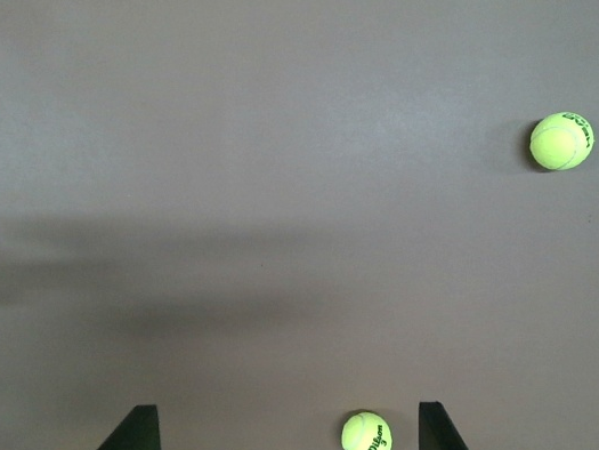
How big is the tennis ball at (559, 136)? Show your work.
Physical size ≈ 6.4 cm
Opposite edges: (549, 115), (574, 165)
Size in pixels = √((574 − 549)² + (165 − 115)²) = 56 px
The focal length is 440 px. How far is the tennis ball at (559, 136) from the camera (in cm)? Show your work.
Depth = focal length × physical size ÷ size in pixels = 440 × 6.4 ÷ 56 = 50.3 cm
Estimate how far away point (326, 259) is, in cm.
58.5
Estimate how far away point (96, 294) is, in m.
0.610
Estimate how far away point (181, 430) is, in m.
0.646
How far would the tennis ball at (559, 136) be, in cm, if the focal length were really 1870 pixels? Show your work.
Depth = focal length × physical size ÷ size in pixels = 1870 × 6.4 ÷ 56 = 213.7 cm
